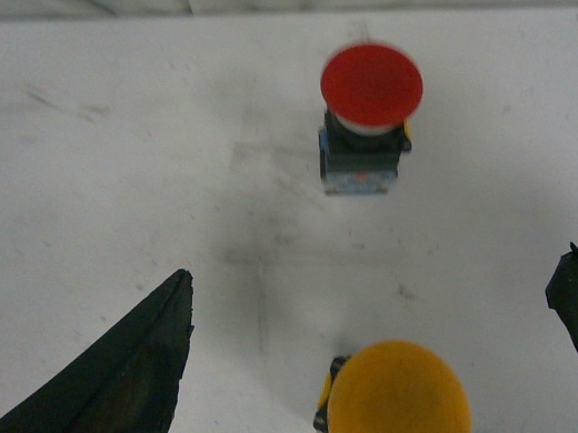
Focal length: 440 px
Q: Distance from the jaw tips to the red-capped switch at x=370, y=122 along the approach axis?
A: about 7.0 centimeters
